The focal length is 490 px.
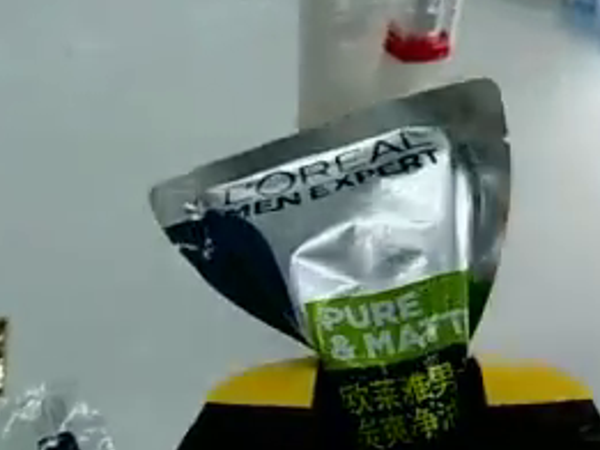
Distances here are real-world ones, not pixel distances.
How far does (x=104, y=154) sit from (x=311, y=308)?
307mm

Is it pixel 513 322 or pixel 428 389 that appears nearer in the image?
pixel 428 389

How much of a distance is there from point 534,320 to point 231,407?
245mm

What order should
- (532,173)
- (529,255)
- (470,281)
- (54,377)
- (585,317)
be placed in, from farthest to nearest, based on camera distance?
1. (532,173)
2. (529,255)
3. (585,317)
4. (54,377)
5. (470,281)

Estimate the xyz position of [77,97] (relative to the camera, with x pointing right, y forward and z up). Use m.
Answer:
(-0.217, 0.419, 0.112)

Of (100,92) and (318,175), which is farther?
(100,92)

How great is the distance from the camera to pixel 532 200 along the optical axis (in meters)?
0.355

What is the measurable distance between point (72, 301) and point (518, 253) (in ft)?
0.967

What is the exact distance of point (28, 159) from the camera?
1.164 ft

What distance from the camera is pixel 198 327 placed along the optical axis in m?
0.269

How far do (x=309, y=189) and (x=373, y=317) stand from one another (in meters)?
0.041

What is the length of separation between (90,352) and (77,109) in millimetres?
249

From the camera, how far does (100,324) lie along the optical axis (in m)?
0.263

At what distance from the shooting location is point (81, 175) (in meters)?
0.346

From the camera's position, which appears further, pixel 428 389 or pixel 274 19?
pixel 274 19

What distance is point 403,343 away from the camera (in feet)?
0.346

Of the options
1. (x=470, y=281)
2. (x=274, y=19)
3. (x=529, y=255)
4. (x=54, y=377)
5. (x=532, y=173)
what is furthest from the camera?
(x=274, y=19)

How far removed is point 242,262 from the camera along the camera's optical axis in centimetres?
12.9

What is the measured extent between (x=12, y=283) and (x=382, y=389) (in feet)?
0.875

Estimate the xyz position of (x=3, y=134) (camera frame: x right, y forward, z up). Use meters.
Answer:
(-0.272, 0.376, 0.069)

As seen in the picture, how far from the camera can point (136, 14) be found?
56.0 cm

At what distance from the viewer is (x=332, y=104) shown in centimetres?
24.9

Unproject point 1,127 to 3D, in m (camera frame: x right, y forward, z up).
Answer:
(-0.280, 0.381, 0.076)
